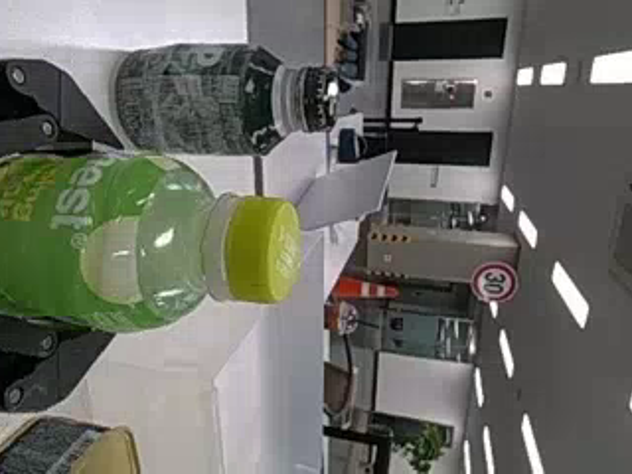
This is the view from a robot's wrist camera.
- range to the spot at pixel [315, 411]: 531 mm
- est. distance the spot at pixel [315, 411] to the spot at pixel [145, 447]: 314 mm
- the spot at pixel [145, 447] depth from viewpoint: 248 mm
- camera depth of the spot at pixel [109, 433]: 212 mm
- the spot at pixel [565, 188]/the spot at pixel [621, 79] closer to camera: the spot at pixel [621, 79]
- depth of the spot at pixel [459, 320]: 9944 mm
